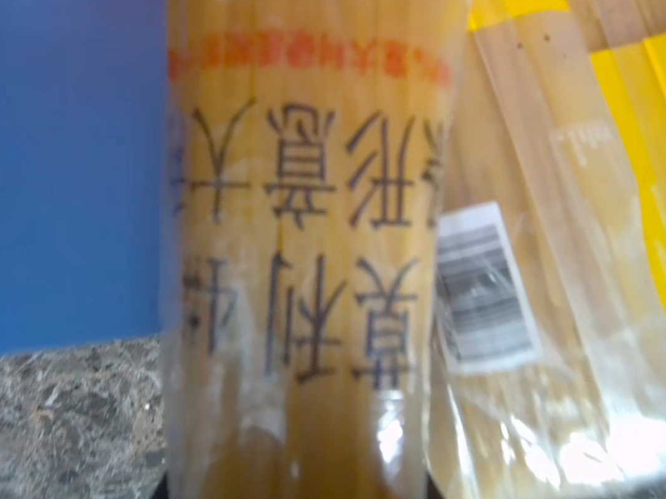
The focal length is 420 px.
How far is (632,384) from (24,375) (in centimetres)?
27.8

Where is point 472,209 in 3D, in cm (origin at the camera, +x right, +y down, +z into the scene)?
(3.7, -1.1, 11.6)

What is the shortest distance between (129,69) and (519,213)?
126 mm

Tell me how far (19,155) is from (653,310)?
0.589 feet

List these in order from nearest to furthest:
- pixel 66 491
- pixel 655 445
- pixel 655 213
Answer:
pixel 655 445
pixel 655 213
pixel 66 491

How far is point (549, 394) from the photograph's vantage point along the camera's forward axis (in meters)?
0.114

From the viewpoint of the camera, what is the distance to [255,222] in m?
0.050

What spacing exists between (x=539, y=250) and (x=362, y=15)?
86 millimetres

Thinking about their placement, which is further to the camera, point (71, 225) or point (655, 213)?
point (655, 213)

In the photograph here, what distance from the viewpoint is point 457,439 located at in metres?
0.122

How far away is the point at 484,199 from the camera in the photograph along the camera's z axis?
116mm

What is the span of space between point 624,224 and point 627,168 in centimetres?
1.5

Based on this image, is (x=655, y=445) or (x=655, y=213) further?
(x=655, y=213)

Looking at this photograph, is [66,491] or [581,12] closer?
[581,12]

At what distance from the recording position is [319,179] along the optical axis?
51 millimetres

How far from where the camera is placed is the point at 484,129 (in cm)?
11.6

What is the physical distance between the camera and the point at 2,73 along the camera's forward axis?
11.6cm

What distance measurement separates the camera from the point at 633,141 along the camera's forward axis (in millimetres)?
140

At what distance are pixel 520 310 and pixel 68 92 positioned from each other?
14.5cm

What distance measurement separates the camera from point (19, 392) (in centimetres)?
23.2

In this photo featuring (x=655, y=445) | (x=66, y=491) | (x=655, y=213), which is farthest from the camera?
(x=66, y=491)

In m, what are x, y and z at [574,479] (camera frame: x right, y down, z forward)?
(0.059, 0.052, 0.118)

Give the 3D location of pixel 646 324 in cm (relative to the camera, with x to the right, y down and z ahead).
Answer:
(7.7, 1.6, 11.5)
